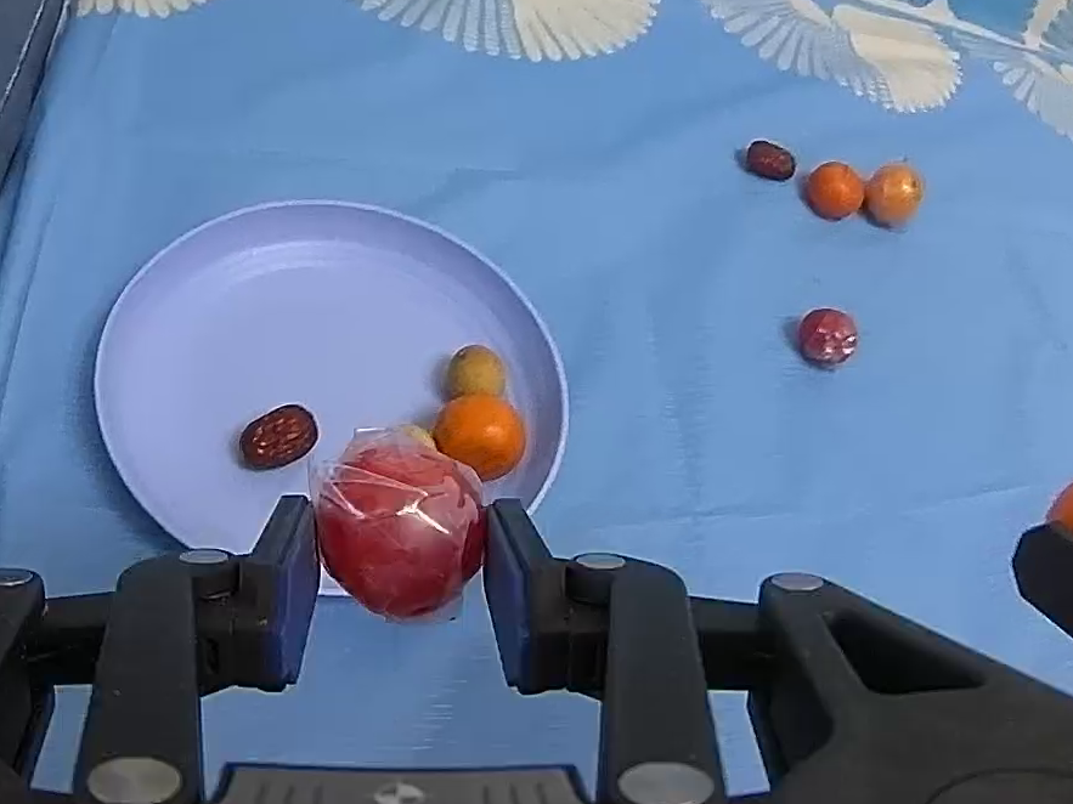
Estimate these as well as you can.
Question: How wide is the red fruit seen at (402, 521) where the fingers would close on it? No need to be exact.
Answer: 3cm

Question: Depth reading at the blue cloth seen at (1071, 313)? No need to be exact.
Answer: 51cm

Question: Give the depth of the red fruit seen at (402, 521) relative to the camera. No need to be exact.
Answer: 14cm

